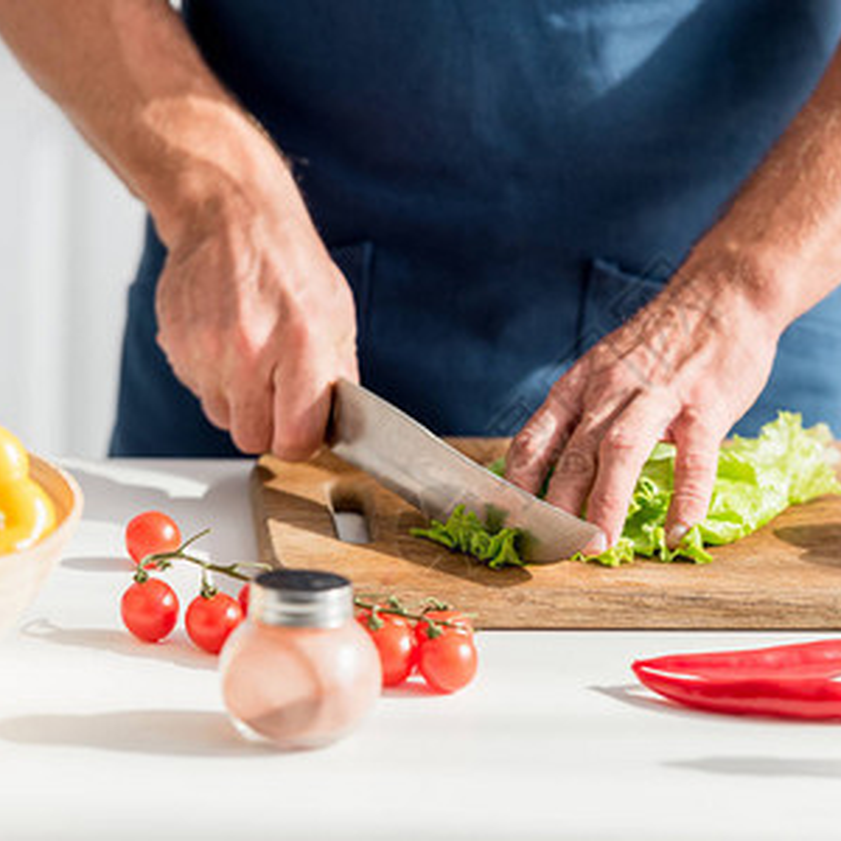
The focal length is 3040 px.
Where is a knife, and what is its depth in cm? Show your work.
Pixel: (444, 475)
Opposite edges: (334, 413), (578, 550)
Apparent size = sqrt((578 - 334)^2 + (550 - 413)^2) = 280 px
True size: about 11.9 cm
Depth = focal length * true size / apparent size = 3040 * 11.9 / 280 = 129.2 cm
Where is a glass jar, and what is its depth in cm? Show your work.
Pixel: (298, 662)
Opposite edges: (292, 747), (306, 570)
Apparent size = sqrt((306 - 292)^2 + (747 - 570)^2) = 178 px
True size: about 6.1 cm
Depth = focal length * true size / apparent size = 3040 * 6.1 / 178 = 104.2 cm
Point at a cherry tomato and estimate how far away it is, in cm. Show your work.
Pixel: (391, 646)
Opposite edges: (377, 612), (405, 679)
Apparent size = sqrt((405 - 377)^2 + (679 - 612)^2) = 73 px
True size: about 2.7 cm
Depth = focal length * true size / apparent size = 3040 * 2.7 / 73 = 112.4 cm
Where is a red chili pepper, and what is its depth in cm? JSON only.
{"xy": [789, 699], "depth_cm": 111.5}
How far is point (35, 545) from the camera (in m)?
1.081
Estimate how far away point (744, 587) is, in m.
1.231
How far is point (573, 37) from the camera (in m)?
1.488
